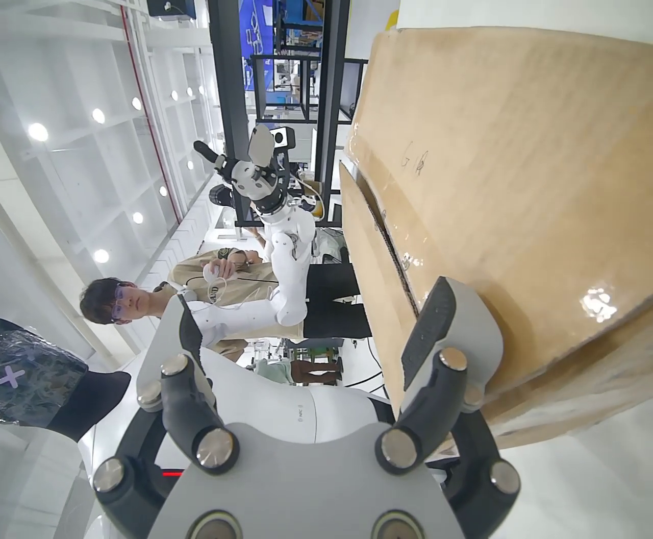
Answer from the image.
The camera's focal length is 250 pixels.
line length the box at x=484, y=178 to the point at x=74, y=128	4714 millimeters.
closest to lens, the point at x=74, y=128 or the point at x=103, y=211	The point at x=74, y=128.
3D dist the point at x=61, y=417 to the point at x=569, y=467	686 millimeters.
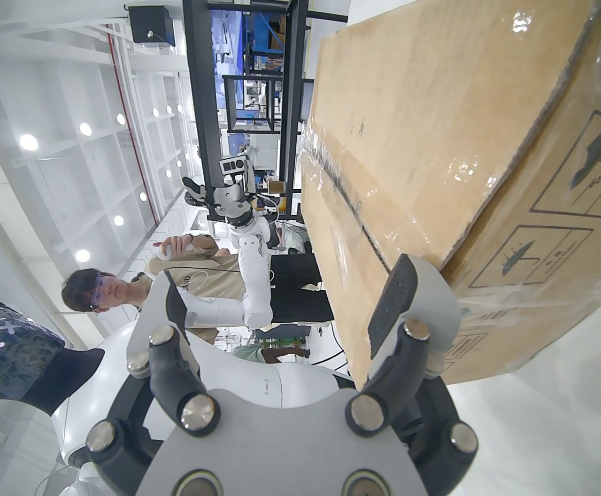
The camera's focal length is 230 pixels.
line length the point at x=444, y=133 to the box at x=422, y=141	12 millimeters.
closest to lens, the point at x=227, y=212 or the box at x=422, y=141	The box at x=422, y=141.
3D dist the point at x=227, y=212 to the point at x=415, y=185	426 millimeters.
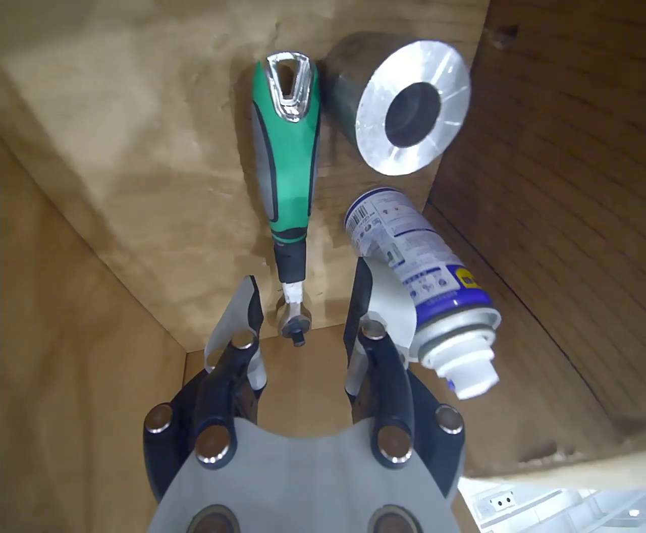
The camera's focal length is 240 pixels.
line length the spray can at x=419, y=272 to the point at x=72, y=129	166 millimeters.
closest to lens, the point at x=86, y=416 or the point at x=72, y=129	The point at x=72, y=129.
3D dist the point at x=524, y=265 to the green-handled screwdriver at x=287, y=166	111 millimeters.
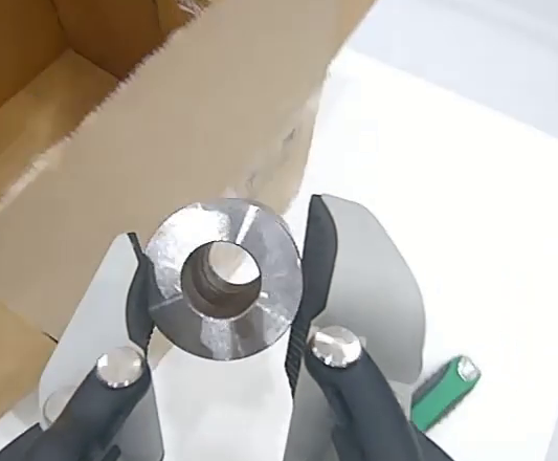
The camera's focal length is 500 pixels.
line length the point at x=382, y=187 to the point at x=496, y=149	128 millimeters.
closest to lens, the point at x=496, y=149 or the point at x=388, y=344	The point at x=388, y=344.
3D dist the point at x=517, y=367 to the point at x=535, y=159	207 millimeters.
